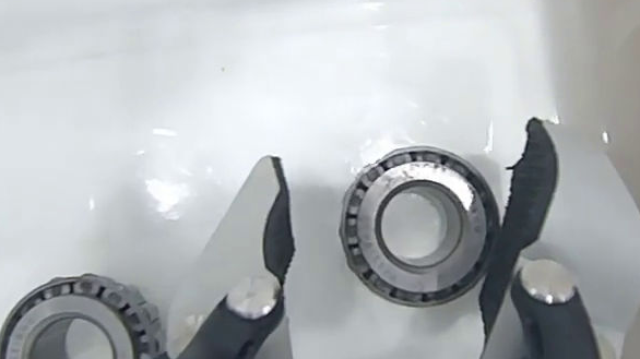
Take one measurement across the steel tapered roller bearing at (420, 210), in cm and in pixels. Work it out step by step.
Physical size ~ 3.8 cm
Edge pixels: (396, 303), (437, 150)
Size in pixels = sqrt((437 - 396)**2 + (303 - 150)**2) = 158 px
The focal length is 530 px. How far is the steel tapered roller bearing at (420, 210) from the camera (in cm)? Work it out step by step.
Depth = focal length * physical size / size in pixels = 530 * 3.8 / 158 = 12.7 cm
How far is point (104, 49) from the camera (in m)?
0.14
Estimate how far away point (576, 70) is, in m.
0.14
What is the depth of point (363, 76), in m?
0.14
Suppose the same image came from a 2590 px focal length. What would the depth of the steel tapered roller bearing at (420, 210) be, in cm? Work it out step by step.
Depth = focal length * physical size / size in pixels = 2590 * 3.8 / 158 = 62.3 cm
